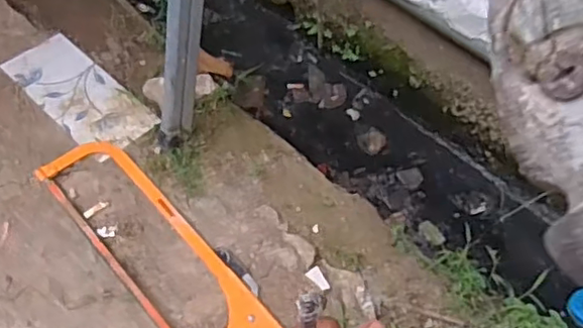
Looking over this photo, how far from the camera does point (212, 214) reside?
2.639ft

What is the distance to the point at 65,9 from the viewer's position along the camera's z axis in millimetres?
1002

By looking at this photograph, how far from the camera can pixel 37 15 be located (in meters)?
0.989

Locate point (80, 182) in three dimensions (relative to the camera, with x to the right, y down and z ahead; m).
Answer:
(-0.285, 0.024, 0.801)

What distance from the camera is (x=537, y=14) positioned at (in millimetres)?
111

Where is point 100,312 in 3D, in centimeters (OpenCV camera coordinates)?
(-23.1, 17.8, 71.8)

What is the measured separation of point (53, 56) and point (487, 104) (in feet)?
2.129

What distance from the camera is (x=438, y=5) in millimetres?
817

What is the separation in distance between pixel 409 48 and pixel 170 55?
1.270 feet

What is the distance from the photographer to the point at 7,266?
743mm

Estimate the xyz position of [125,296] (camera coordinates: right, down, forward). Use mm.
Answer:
(-205, 161, 733)

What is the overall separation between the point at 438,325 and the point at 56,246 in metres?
0.477

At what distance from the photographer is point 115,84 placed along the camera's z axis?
905mm

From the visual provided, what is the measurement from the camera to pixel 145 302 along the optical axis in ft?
2.340

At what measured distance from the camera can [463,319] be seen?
0.756 metres
